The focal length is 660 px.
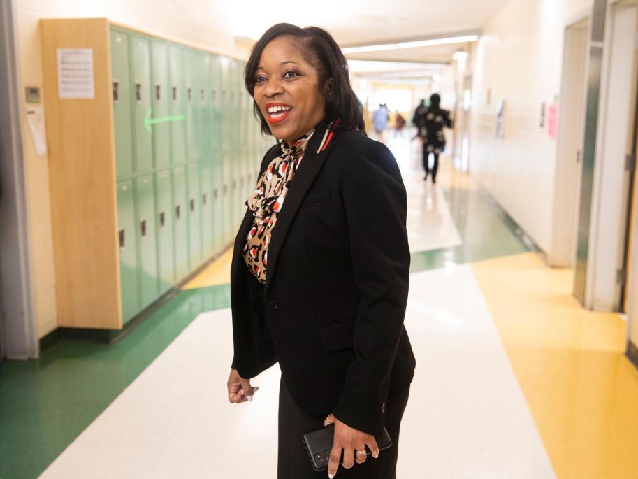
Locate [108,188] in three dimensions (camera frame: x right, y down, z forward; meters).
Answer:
(-1.25, -0.30, 3.90)

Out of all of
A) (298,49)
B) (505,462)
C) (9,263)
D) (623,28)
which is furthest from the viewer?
(623,28)

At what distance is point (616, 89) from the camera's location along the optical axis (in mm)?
4544

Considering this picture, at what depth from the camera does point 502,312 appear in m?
4.72

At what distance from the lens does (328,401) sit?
1.39 metres

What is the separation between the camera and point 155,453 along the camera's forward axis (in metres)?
2.72

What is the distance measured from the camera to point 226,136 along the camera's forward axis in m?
6.44

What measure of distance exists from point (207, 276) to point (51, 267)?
5.91 feet

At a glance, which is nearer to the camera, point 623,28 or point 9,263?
point 9,263

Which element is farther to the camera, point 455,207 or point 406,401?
point 455,207

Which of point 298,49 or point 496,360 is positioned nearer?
point 298,49

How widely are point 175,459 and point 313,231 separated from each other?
1.74 meters

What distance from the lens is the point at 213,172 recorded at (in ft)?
19.8

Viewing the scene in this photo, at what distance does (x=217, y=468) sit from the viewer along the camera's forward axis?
103 inches

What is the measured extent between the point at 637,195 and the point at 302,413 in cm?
316

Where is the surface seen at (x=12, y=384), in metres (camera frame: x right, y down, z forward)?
(-1.59, 0.75, 3.40)

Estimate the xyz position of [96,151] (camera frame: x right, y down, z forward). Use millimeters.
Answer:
(-1314, -519, 3863)

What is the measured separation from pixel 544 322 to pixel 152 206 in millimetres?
2826

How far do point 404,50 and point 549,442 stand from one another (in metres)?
14.1

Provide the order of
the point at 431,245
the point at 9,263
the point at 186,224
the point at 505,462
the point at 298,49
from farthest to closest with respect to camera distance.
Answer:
the point at 431,245, the point at 186,224, the point at 9,263, the point at 505,462, the point at 298,49

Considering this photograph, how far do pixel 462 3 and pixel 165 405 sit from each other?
25.7ft

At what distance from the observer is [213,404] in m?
3.18

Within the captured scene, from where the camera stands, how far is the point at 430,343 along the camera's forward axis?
4.00m
